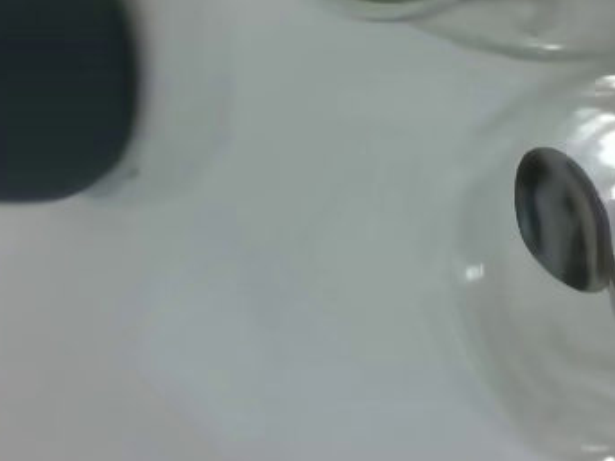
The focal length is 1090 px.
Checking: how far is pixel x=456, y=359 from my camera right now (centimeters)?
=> 28.1 cm
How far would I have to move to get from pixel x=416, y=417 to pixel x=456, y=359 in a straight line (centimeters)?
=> 2.3 cm
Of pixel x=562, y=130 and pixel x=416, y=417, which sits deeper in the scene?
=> pixel x=416, y=417
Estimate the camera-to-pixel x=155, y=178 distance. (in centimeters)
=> 38.4 cm
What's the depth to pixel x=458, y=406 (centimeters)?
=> 28.2 cm
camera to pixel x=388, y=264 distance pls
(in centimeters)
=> 29.7 cm
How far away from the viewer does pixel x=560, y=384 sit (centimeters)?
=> 25.6 cm
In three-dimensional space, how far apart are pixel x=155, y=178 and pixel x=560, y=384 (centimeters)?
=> 17.9 cm
